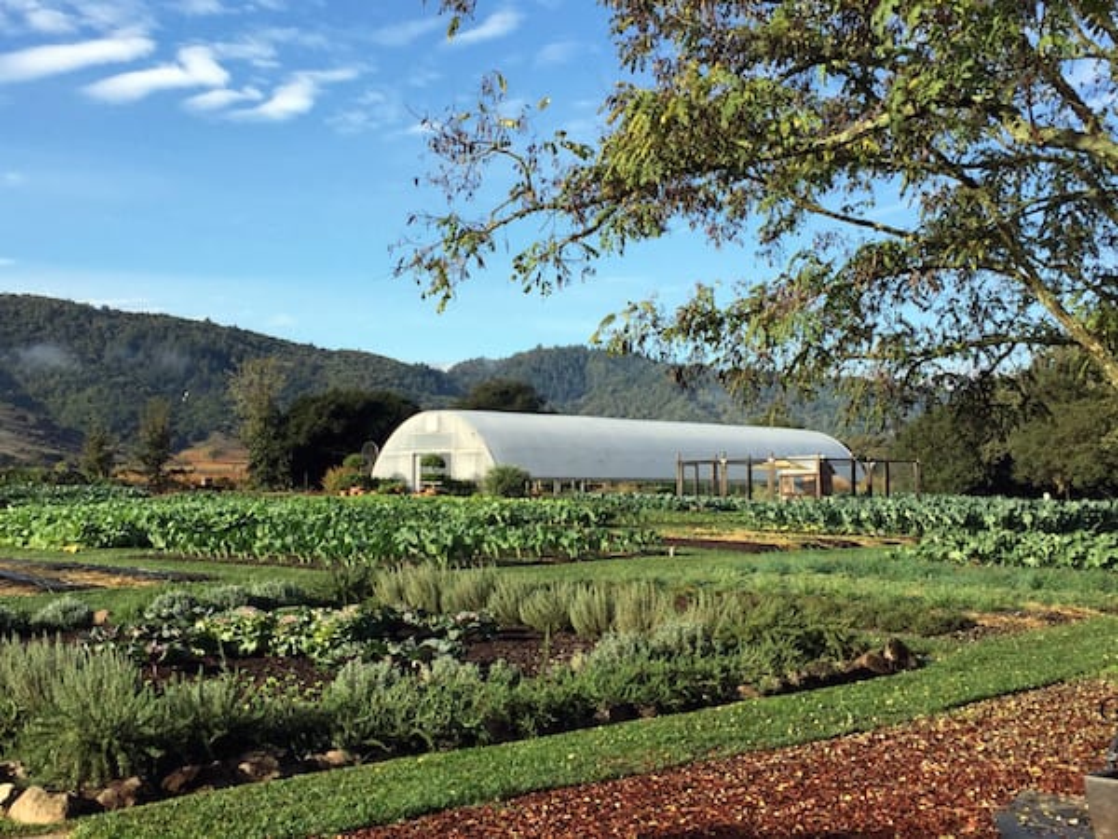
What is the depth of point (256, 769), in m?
5.97
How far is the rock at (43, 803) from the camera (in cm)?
534.0
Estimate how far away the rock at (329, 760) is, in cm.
623.4
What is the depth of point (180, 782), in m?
5.78
